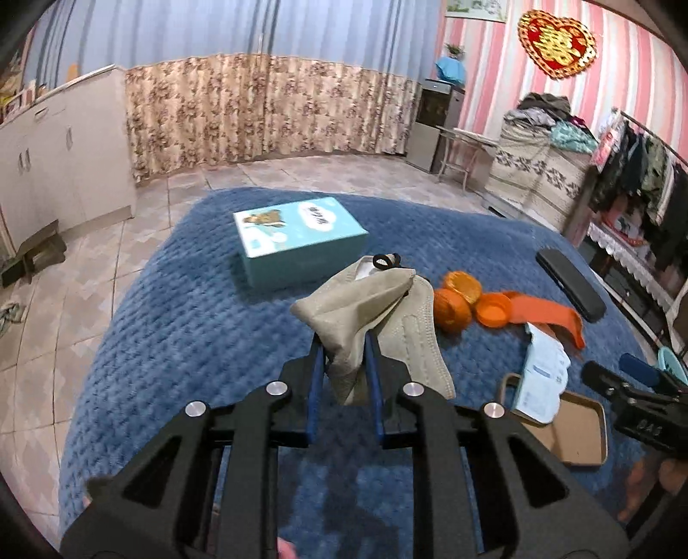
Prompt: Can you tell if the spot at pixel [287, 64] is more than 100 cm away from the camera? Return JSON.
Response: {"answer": true}

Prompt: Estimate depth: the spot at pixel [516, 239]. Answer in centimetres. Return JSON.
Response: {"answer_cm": 37.3}

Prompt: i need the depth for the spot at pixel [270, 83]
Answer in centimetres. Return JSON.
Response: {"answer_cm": 170.7}

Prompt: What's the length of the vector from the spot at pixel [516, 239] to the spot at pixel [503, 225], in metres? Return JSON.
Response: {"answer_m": 0.036}

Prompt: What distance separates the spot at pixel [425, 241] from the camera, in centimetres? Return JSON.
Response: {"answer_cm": 32.6}

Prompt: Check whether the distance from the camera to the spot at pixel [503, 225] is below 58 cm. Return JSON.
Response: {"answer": true}

